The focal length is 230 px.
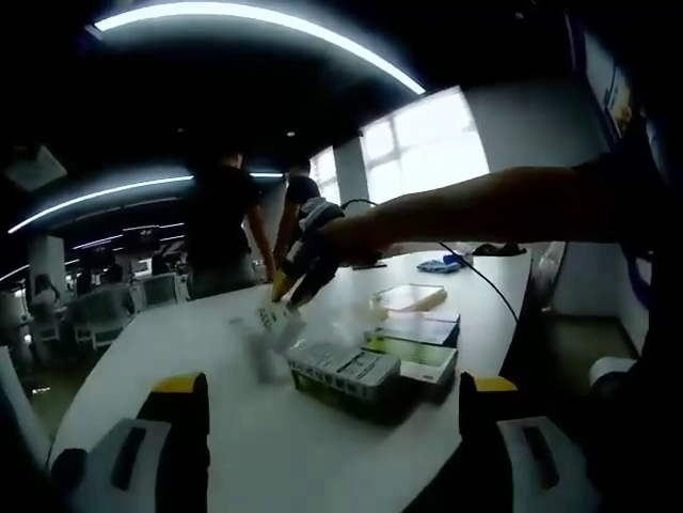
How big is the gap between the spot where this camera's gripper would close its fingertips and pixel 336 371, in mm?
91

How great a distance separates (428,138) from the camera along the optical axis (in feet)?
7.505

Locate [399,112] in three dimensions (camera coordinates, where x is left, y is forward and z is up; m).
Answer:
(-0.836, 2.479, 2.158)

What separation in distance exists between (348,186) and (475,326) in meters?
3.466

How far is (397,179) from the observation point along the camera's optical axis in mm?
2794

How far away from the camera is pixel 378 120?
276.3 centimetres

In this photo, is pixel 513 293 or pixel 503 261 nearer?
pixel 513 293

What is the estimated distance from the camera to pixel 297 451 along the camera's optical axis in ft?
0.501

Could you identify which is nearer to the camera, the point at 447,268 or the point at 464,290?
the point at 464,290

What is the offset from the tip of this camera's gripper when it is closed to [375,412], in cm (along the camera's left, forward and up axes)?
(-3.6, 5.5, -8.1)

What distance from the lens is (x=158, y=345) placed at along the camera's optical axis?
412 mm

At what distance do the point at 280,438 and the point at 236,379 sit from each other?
146mm

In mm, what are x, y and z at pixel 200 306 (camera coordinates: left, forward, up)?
(612, 855, -159)

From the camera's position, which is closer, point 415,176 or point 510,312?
point 510,312

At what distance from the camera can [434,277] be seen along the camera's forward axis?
0.817 metres

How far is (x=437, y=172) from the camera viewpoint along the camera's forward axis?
7.671ft

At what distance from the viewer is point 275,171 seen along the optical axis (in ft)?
14.561

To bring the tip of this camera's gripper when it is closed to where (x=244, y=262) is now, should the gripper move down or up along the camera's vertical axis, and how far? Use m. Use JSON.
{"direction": "up", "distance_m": 0.095}

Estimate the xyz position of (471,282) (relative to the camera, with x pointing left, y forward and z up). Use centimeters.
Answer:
(-43.4, 65.1, -4.1)

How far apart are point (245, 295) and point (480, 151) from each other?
2556 mm

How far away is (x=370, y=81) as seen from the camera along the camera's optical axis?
219.6cm

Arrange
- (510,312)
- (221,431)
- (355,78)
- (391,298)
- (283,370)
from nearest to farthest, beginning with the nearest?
(221,431) < (283,370) < (510,312) < (391,298) < (355,78)

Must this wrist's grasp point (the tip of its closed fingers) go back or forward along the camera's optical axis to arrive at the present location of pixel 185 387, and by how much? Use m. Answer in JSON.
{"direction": "back", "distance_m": 0.051}

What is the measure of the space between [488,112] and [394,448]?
283.2 centimetres

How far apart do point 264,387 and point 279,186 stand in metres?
5.087

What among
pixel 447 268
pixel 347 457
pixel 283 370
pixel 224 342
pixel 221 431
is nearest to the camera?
pixel 347 457

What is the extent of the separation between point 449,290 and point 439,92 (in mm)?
2752
